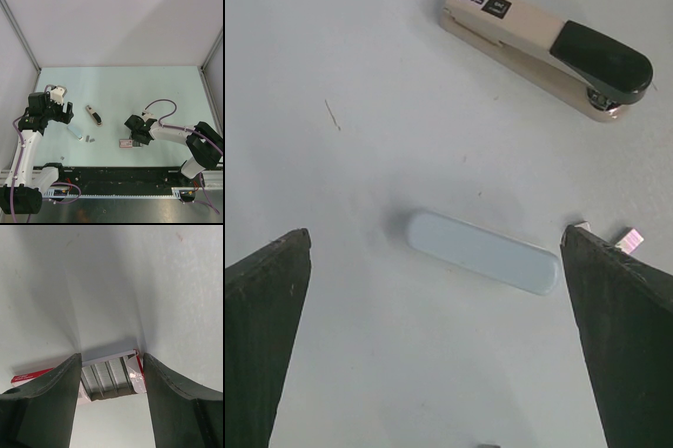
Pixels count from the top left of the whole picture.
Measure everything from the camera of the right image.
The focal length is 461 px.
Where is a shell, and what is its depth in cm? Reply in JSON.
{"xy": [435, 235], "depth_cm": 29.7}
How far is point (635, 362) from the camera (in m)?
0.096
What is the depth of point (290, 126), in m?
0.338
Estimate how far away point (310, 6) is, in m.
0.342
